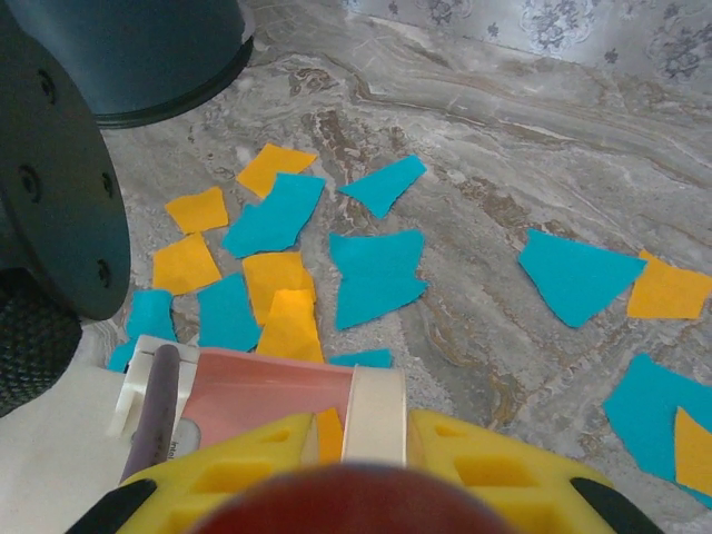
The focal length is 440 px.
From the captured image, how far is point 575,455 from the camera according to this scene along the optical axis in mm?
241

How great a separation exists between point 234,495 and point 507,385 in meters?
0.236

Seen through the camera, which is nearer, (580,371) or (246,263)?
(580,371)

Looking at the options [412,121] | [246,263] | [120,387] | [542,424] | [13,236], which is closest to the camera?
[13,236]

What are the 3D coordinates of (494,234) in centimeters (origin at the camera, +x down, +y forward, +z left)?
(-2.5, 32.5, -10.3)

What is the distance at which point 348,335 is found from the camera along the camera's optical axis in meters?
0.291

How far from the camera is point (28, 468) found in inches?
5.02

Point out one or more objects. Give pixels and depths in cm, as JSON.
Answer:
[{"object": "brush", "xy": [376, 412], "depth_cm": 8.7}, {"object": "marble bench", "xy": [501, 134], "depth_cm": 38.2}, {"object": "scraps", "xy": [376, 273], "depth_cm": 31.4}]

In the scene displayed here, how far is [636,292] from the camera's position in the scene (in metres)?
0.290

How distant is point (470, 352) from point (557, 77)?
302 mm

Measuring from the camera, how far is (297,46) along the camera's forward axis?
48.2 centimetres

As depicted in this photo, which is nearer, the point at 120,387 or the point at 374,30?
the point at 120,387

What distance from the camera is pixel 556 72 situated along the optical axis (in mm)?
421

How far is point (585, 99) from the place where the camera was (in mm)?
398

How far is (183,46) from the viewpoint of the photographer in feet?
1.315

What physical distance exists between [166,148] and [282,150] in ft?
0.372

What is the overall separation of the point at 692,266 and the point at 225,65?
44.8 cm

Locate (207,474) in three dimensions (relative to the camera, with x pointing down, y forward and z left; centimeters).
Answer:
(3.4, 7.0, 2.4)
